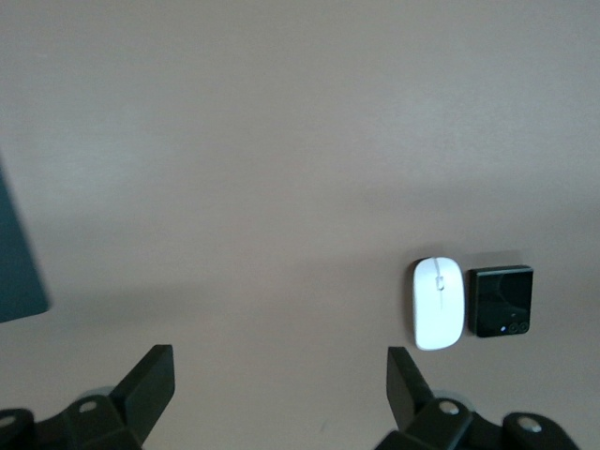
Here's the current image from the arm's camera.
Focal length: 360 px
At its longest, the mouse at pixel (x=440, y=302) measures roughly 11 cm.
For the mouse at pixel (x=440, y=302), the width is 6 cm.
